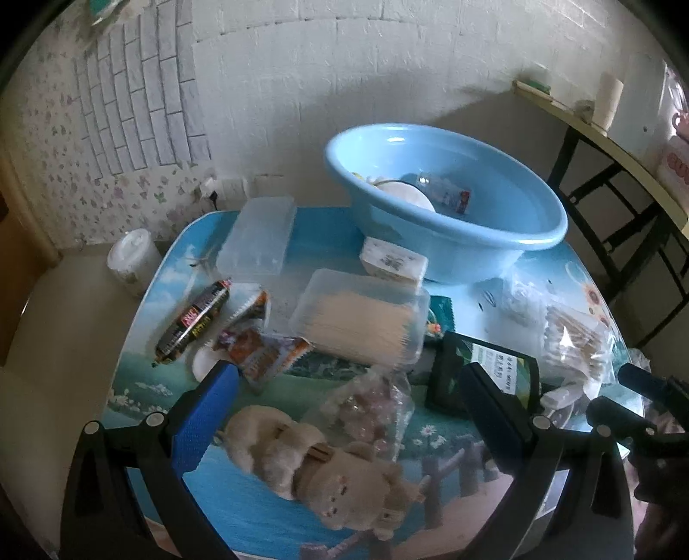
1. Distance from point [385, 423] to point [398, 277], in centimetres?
10.0 centimetres
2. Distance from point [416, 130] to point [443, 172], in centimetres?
6.9 centimetres
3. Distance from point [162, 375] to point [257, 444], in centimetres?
12.2 centimetres
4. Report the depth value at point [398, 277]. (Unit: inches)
7.2 inches
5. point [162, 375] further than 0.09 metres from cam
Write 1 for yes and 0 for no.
1
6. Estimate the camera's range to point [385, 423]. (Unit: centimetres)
15.4 centimetres
